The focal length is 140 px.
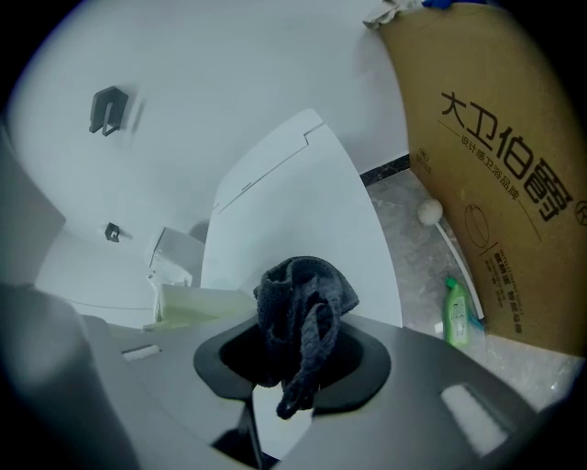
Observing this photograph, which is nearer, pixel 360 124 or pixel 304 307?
pixel 304 307

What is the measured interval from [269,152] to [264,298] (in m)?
0.346

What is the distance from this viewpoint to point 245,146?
0.475 meters

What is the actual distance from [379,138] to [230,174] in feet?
2.014

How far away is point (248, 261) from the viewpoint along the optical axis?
218 millimetres

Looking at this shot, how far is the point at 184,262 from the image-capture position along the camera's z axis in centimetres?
63.7

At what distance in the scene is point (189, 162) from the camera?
0.486 metres

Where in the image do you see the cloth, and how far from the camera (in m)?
(302, 308), 0.077 m

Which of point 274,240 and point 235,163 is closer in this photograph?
point 274,240

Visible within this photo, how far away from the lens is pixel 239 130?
1.367 ft

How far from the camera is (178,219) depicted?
0.802 metres

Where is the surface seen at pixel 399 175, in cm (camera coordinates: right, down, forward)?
(54.8, -32.8, 58.2)

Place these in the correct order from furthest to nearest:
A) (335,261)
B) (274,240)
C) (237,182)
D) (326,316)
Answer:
(237,182) > (274,240) > (335,261) > (326,316)

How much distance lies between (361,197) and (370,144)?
0.562 meters

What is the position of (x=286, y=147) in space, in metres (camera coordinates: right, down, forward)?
(-0.016, -0.201, 0.273)

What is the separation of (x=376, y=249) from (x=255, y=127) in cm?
55.4

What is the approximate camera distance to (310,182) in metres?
0.193

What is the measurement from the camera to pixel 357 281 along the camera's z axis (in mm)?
115
